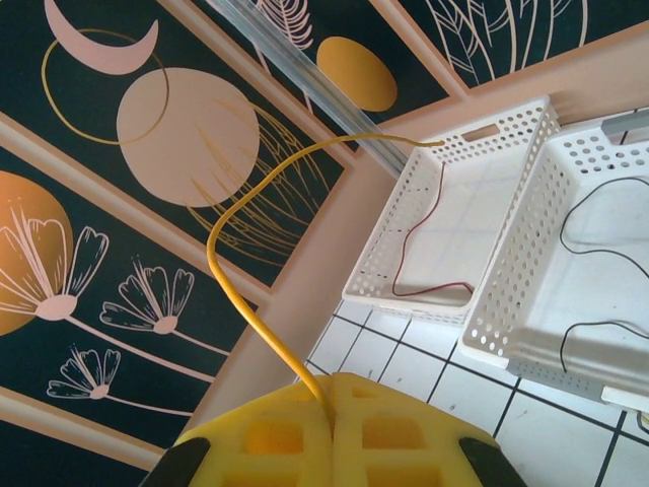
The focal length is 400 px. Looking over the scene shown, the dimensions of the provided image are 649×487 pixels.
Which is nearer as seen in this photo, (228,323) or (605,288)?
(605,288)

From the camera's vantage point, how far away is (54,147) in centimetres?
62.8

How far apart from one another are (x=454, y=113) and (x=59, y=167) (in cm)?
67.0

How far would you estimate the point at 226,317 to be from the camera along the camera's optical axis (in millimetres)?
771

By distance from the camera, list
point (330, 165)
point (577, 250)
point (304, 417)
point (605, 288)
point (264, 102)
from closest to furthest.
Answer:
point (304, 417) → point (605, 288) → point (577, 250) → point (264, 102) → point (330, 165)

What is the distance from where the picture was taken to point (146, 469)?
71.0cm

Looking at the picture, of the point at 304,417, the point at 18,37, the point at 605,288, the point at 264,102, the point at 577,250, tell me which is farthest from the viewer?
the point at 264,102

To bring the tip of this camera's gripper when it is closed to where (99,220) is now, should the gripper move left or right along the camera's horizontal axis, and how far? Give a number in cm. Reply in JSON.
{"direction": "left", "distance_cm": 37.6}

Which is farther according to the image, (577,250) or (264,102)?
(264,102)

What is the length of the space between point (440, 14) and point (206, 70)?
0.420 metres

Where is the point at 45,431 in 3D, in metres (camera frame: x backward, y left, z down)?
(-0.636, 0.447, 0.295)

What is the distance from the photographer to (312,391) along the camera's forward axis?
0.264 ft

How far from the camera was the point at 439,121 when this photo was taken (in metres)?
0.754

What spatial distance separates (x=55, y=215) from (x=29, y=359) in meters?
0.229

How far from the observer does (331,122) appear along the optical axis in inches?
33.92

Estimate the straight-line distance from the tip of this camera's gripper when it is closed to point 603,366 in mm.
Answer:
394

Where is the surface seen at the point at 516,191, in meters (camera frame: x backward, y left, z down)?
(-0.481, -0.232, -0.068)

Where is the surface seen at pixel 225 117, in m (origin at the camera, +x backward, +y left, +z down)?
(-0.756, 0.187, -0.247)

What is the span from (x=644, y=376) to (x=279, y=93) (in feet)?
2.377

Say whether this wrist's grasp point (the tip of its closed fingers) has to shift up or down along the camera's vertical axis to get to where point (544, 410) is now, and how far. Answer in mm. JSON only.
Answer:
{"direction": "down", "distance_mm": 128}

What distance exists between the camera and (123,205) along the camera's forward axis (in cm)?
67.9

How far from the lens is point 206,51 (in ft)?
2.406

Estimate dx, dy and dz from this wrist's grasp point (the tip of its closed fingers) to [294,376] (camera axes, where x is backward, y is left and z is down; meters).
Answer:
(-0.719, 0.062, 0.227)

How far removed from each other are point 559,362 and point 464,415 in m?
0.120

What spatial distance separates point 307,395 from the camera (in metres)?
0.080

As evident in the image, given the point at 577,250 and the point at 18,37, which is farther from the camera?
the point at 18,37

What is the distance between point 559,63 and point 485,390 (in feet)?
1.421
